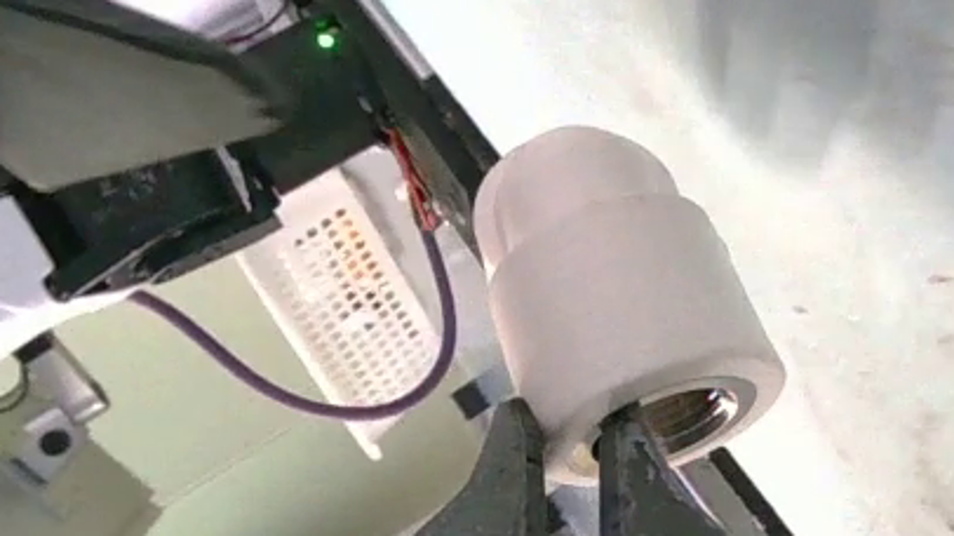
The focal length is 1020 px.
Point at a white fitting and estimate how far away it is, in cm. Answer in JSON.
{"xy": [626, 318], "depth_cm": 13.3}
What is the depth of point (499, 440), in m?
0.124
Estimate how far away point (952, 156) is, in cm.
13.1
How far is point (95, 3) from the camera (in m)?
0.159
